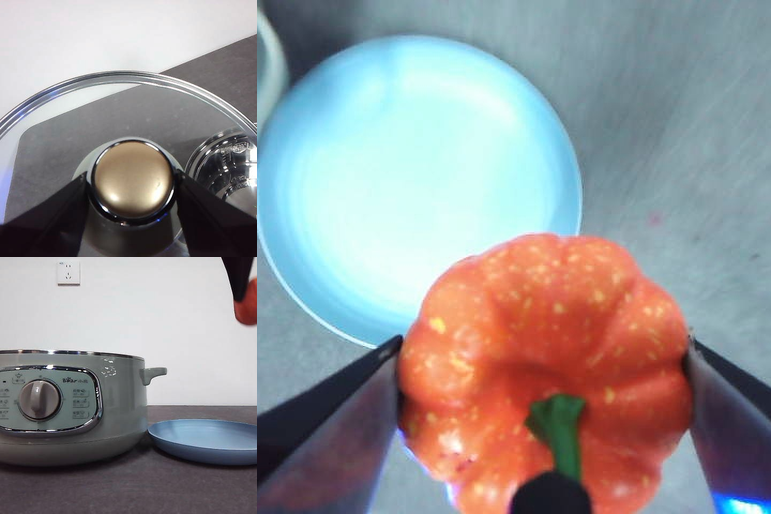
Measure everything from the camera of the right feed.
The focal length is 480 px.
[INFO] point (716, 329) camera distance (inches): 15
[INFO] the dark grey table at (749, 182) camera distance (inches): 15
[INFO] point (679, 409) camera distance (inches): 4
